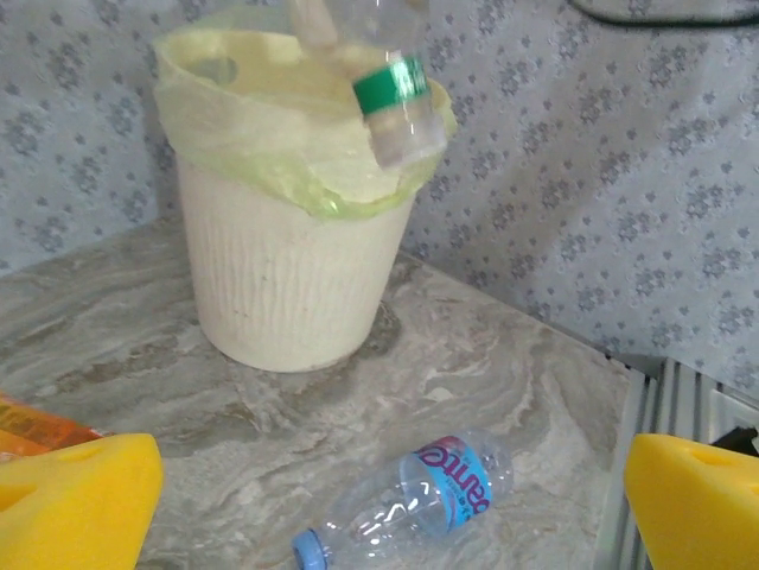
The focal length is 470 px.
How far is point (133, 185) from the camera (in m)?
0.647
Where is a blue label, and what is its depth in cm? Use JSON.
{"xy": [457, 472], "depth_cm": 38.8}
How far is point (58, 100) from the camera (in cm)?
51.7
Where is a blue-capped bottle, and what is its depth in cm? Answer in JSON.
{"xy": [412, 501], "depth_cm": 39.9}
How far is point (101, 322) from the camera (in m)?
0.525
